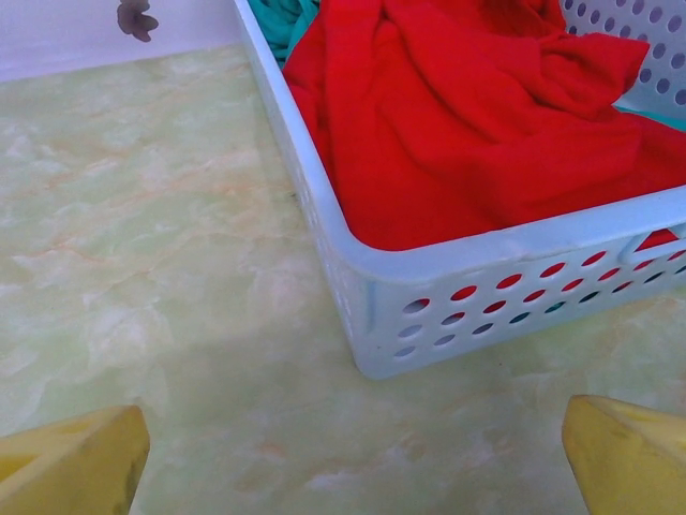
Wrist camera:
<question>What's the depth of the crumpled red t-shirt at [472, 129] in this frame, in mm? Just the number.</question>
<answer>210</answer>
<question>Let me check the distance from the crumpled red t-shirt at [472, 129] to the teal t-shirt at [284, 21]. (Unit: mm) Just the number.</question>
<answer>174</answer>
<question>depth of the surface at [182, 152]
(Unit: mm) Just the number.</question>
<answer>263</answer>
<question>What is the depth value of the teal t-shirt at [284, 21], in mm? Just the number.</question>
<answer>297</answer>
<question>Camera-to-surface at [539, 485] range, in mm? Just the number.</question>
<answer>136</answer>
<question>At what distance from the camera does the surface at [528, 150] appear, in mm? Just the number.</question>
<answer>183</answer>
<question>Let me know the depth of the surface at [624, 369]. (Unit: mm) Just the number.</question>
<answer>161</answer>
